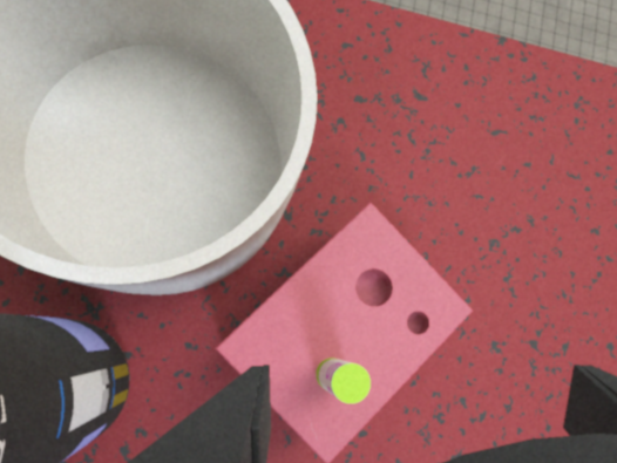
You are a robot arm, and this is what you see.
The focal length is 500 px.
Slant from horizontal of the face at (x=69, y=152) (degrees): 0
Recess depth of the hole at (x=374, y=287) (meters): 0.009
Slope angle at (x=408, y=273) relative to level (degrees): 0
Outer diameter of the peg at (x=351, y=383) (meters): 0.011
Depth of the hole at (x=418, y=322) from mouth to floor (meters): 0.007
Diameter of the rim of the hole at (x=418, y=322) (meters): 0.009
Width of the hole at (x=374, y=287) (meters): 0.014
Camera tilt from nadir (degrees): 14
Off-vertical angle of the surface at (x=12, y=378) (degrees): 0
